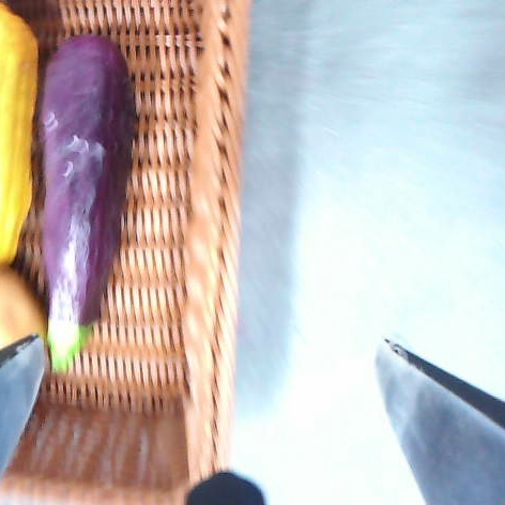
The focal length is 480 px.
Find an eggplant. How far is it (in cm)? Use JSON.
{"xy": [82, 181], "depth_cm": 21.8}
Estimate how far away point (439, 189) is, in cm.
23.8
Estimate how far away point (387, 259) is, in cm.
24.8
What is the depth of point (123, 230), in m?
0.262
